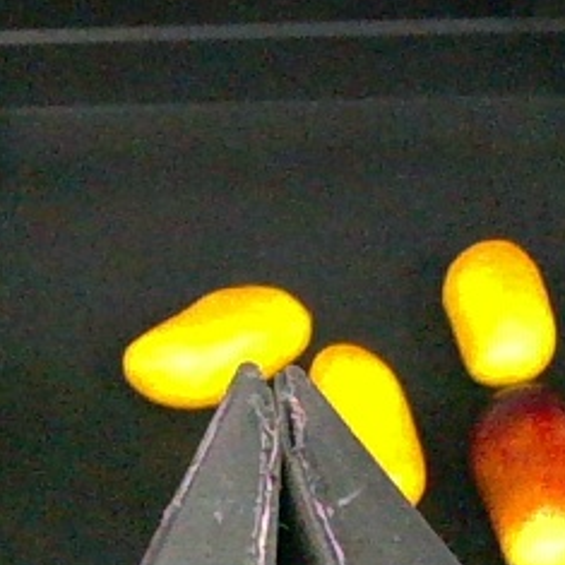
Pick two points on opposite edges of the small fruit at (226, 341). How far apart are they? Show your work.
Real span: about 12.2 cm
Edge pixels: (136, 388), (301, 303)
Apparent span = sqrt((301 - 136)^2 + (388 - 303)^2) = 186 px
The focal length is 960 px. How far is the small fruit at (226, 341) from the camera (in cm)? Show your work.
Depth = focal length * real span / apparent span = 960 * 12.2 / 186 = 63.0 cm
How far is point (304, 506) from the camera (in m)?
0.080
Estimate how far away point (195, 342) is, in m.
0.604
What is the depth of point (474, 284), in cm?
63.7
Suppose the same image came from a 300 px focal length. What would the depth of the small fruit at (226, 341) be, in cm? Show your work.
Depth = focal length * real span / apparent span = 300 * 12.2 / 186 = 19.7 cm
